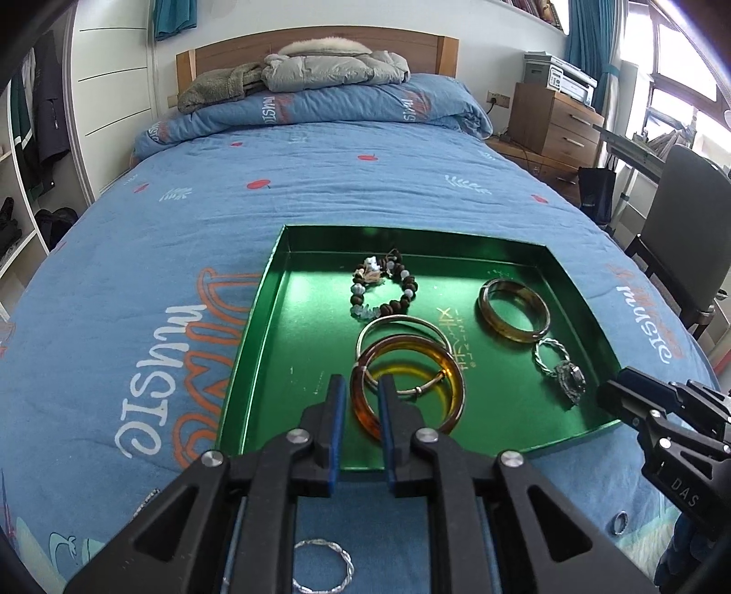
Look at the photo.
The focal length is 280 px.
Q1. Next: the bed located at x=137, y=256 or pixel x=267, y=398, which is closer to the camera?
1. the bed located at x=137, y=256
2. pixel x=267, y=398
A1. 2

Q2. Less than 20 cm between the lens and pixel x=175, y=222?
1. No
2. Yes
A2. 1

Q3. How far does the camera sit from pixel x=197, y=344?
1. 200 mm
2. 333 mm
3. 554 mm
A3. 1

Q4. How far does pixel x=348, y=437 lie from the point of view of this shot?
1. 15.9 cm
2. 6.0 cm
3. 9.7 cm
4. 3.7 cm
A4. 1

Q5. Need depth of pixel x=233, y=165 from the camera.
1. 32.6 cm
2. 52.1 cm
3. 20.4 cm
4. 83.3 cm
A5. 2

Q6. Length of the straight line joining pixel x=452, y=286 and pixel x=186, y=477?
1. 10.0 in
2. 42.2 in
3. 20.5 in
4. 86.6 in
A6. 1

